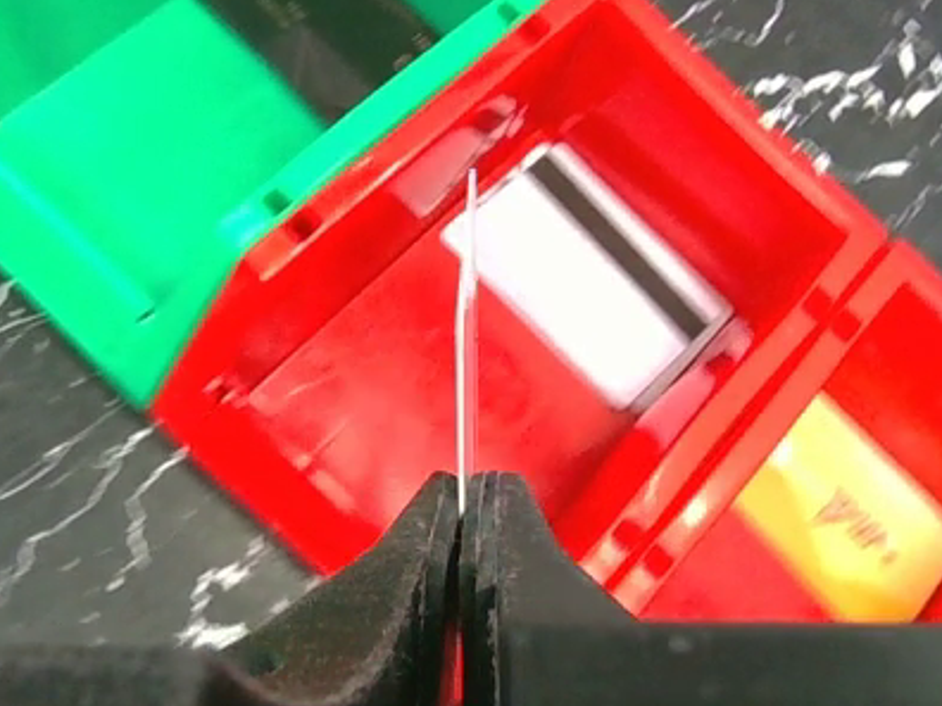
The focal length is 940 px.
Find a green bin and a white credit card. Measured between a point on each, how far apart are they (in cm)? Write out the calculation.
Green bin: at (48, 79), depth ≈ 30.5 cm
White credit card: at (567, 255), depth ≈ 33.1 cm
Offset across the image ≈ 18.0 cm
Depth offset = 33.1 − 30.5 = 2.6 cm
Straight-line distance = √(offset across the image² + depth offset²) = √(18.0² + 2.6²) = 18.2 cm
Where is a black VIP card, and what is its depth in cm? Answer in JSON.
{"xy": [308, 5], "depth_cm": 33.3}
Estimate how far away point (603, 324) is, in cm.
32.8
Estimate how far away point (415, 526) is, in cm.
11.4
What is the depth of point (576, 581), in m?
0.097
